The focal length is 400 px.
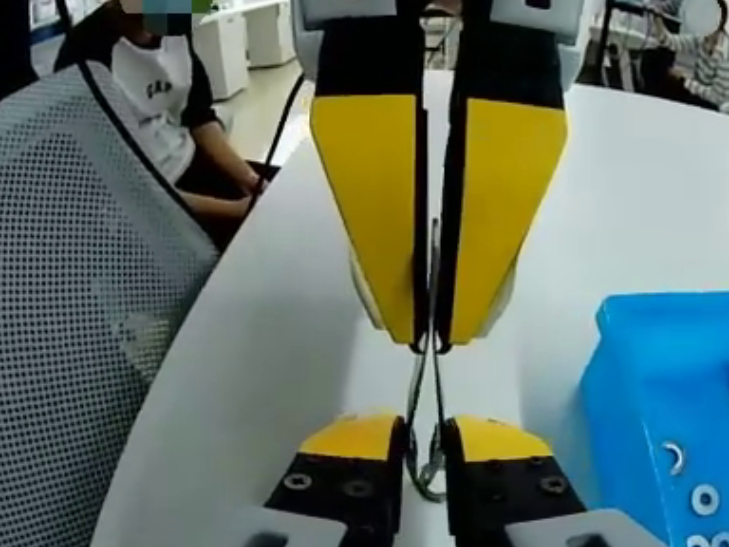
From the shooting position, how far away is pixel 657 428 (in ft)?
0.452

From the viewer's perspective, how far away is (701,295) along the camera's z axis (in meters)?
0.132

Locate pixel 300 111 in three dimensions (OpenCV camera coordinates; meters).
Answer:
(-0.467, -1.099, 2.589)

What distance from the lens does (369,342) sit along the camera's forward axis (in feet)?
0.659

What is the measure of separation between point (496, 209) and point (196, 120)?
0.946 meters

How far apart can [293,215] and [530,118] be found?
9.41 inches

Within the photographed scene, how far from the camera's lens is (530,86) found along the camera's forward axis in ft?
0.226

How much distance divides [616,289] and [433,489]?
16.3 centimetres

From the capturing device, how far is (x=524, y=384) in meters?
0.173

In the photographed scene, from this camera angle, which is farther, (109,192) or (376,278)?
(109,192)

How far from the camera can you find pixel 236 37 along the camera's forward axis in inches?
113.99

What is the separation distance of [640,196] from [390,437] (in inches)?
12.60

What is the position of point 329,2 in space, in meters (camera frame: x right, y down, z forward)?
(-0.010, -0.061, 0.077)

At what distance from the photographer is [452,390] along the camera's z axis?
176 millimetres

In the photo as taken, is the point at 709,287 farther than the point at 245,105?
No

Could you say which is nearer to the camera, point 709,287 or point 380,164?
point 380,164

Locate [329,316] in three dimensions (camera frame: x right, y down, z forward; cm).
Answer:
(-1.9, 2.3, 21.6)

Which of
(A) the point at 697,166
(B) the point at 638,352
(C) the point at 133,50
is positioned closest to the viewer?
(B) the point at 638,352

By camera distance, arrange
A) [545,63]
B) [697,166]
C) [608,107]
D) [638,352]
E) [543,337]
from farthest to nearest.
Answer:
[608,107] → [697,166] → [543,337] → [638,352] → [545,63]

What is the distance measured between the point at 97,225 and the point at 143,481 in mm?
137

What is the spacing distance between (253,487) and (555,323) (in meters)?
0.170

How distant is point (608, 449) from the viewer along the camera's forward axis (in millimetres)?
125

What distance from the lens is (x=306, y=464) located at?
0.082 m
